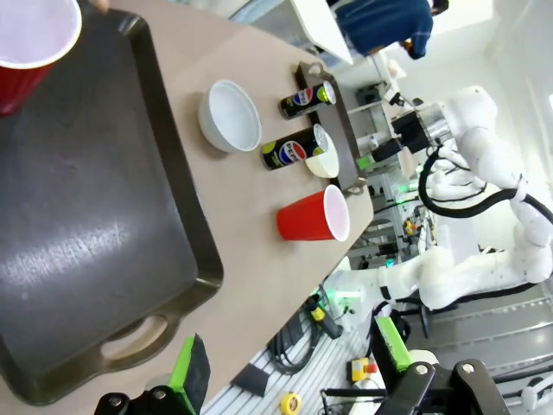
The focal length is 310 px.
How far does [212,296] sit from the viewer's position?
36.0 centimetres

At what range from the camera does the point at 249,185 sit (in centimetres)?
51.5

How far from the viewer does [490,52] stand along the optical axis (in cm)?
314.2

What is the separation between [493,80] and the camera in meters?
3.263

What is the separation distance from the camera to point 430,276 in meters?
0.825

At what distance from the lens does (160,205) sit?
13.95 inches

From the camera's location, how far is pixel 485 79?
3342mm

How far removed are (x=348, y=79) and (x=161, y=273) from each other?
3.484m

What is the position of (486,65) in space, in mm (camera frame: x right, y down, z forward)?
(2878, -2008, 3260)

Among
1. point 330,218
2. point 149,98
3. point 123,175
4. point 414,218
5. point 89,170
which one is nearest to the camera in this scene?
point 89,170

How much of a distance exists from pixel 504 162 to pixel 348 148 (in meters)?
0.555

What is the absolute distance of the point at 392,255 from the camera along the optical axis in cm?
269.1

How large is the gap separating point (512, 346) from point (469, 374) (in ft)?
12.243

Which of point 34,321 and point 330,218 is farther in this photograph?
point 330,218

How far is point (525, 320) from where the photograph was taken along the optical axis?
255.8 cm

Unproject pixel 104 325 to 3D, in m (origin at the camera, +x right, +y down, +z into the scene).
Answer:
(-0.168, 0.110, 0.261)

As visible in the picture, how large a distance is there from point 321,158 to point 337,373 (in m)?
0.721

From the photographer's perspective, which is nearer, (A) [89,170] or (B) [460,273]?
(A) [89,170]

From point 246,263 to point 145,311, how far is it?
190 mm

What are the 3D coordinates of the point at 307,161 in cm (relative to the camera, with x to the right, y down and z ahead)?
(7.1, -11.8, 71.6)

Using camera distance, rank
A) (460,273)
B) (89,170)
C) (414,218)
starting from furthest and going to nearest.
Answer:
(414,218) → (460,273) → (89,170)

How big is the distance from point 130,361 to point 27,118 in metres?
0.251
